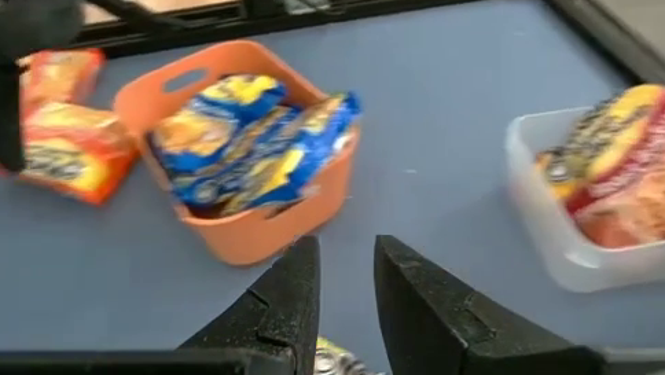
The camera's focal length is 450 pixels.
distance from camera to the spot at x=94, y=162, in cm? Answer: 39.9 centimeters.
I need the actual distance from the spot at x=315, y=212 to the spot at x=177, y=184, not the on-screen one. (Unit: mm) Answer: 108 millimeters.
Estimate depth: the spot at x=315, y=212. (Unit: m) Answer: 0.348 meters.
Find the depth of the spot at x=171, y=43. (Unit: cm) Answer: 57.1 centimeters.
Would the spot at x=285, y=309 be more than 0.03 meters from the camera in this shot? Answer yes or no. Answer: Yes.
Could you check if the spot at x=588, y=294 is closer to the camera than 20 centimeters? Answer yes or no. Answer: No.
